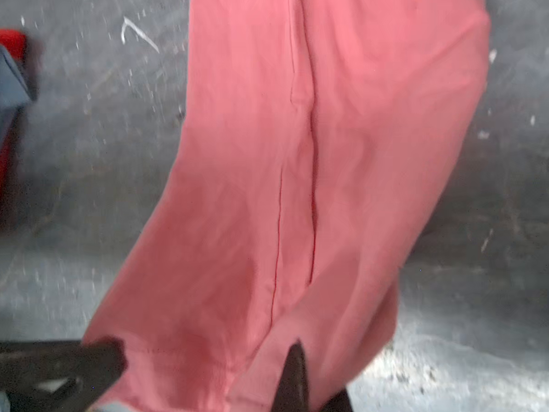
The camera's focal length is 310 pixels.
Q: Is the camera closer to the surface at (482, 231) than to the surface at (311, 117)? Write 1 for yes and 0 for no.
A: 1
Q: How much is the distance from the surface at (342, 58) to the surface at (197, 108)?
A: ~12.8 centimetres
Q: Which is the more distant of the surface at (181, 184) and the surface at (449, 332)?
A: the surface at (181, 184)
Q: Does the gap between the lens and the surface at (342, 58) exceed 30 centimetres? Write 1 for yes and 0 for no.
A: 0
